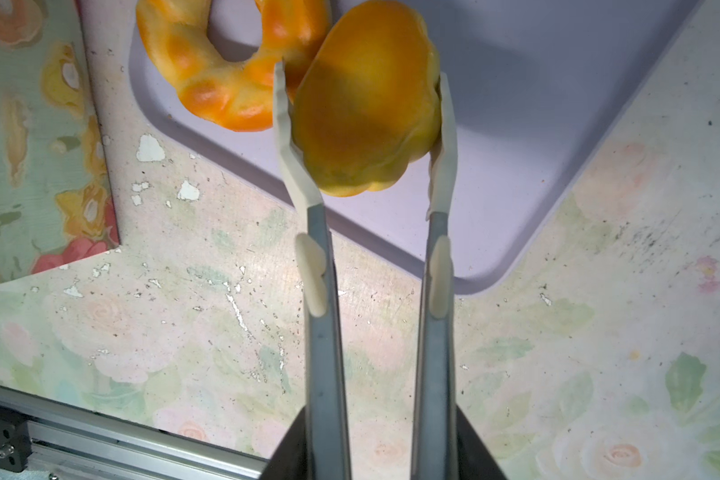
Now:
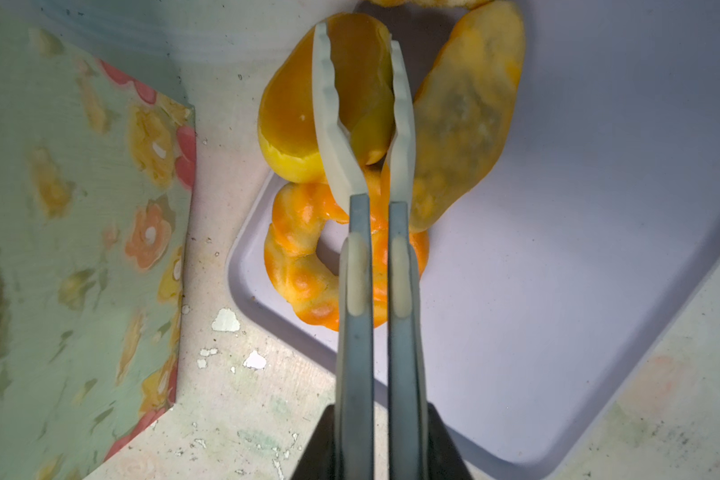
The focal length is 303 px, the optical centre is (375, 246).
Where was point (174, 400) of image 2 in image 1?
[118, 240]
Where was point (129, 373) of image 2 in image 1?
[29, 176]
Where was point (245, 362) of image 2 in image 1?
[179, 194]
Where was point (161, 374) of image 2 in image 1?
[84, 198]
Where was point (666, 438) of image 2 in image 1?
[631, 241]
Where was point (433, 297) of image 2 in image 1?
hidden
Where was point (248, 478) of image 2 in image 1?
[206, 314]
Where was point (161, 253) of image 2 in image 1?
[32, 36]
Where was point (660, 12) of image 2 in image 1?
out of view
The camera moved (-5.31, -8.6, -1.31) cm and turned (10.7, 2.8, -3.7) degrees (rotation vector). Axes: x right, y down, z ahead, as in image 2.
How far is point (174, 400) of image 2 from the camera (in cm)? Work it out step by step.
Same point in image 1: (118, 240)
Lens distortion: small, but non-square pixels can throw off triangulation
Depth ≈ 23.4 cm
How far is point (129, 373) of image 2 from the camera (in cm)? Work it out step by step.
Same point in image 1: (29, 176)
Lens distortion: small, but non-square pixels can throw off triangulation
Depth ≈ 17.3 cm
